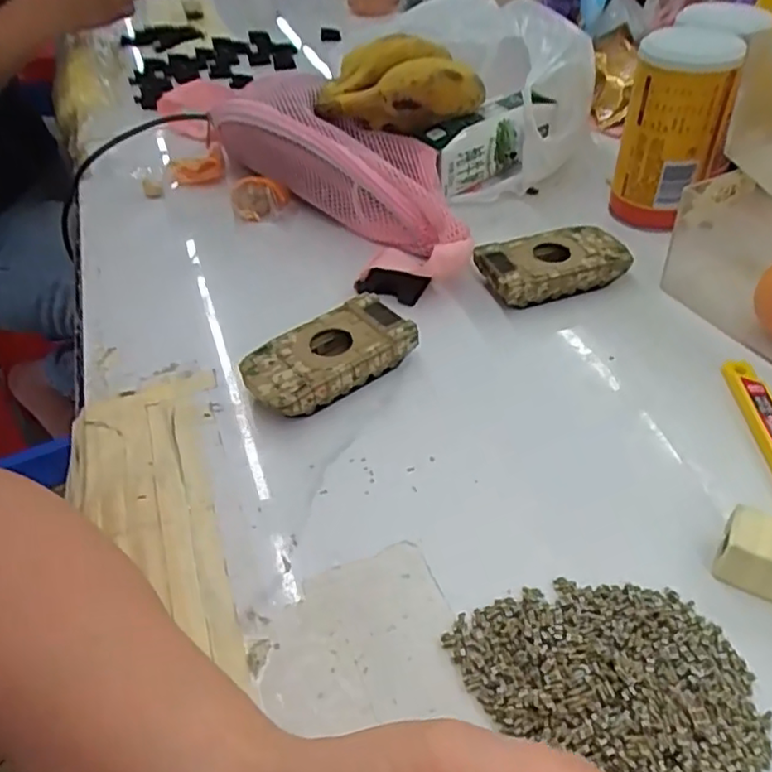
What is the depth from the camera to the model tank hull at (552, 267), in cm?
44.1
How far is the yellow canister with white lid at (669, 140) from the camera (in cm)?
46.7
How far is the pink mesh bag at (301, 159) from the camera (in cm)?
54.3
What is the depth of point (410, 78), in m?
0.480
